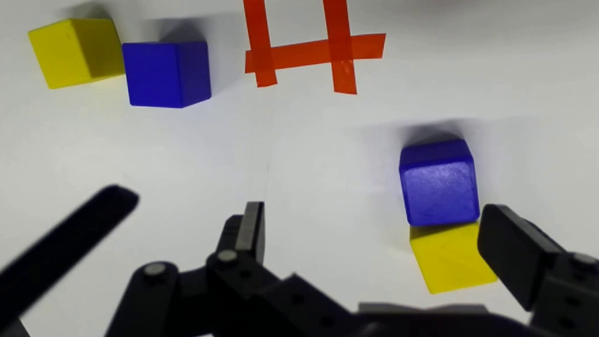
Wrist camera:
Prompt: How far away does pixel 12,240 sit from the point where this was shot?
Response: 19.7 inches.

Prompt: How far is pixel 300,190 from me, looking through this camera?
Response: 14.3 inches.

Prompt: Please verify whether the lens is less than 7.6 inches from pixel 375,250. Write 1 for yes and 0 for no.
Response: 0

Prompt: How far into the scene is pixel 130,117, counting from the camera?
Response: 15.4 inches.

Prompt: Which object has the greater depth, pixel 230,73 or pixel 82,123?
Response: Pixel 82,123.

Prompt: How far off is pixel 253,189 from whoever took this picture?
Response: 14.9 inches.

